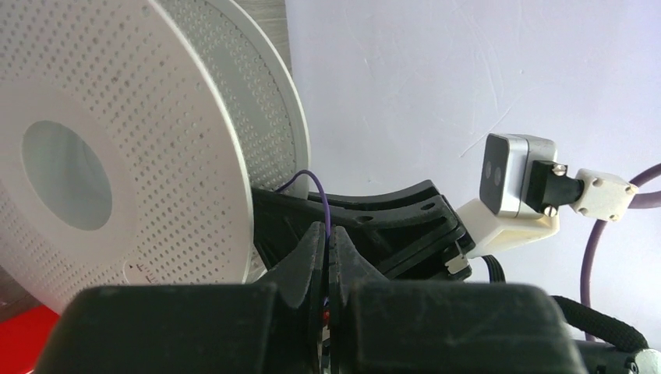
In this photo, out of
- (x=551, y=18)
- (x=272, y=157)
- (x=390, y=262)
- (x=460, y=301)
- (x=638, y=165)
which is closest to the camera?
(x=460, y=301)

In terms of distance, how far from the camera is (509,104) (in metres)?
0.565

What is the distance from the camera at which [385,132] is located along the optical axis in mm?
648

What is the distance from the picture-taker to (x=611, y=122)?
1.751ft

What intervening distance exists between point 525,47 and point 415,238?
0.504 m

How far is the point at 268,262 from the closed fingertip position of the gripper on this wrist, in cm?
6.2

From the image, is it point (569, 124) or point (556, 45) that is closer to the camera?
point (556, 45)

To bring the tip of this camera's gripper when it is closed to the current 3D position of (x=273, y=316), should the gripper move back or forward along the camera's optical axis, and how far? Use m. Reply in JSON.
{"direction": "back", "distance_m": 0.111}

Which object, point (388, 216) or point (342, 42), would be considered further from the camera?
point (342, 42)

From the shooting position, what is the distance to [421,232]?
17.2cm

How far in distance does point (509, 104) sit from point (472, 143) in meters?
0.088

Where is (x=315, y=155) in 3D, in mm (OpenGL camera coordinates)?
(-32, 71, -712)

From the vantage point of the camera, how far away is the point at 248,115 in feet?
0.671

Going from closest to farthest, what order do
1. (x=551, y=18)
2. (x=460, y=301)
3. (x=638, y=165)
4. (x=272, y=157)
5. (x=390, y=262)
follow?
(x=460, y=301) → (x=390, y=262) → (x=272, y=157) → (x=551, y=18) → (x=638, y=165)

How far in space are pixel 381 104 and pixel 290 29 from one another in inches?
8.38

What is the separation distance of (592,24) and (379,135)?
35.9cm

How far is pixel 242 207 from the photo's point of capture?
14.3 cm

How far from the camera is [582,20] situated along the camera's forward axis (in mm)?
489

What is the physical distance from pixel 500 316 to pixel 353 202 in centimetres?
17.3

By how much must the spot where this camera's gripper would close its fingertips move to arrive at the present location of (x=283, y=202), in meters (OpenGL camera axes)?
(-0.024, 0.010, -0.039)

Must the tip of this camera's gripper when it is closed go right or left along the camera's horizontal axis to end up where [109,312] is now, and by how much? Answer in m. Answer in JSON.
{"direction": "left", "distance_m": 0.019}

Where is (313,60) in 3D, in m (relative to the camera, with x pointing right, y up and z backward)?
(-0.031, 0.238, -0.622)

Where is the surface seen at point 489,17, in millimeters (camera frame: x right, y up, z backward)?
(248, 267, -519)

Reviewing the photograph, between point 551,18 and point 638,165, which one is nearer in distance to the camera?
point 551,18

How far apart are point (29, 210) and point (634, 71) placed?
72.2 centimetres

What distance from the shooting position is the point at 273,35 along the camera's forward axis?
531 mm

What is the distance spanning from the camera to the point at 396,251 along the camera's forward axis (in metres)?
0.175
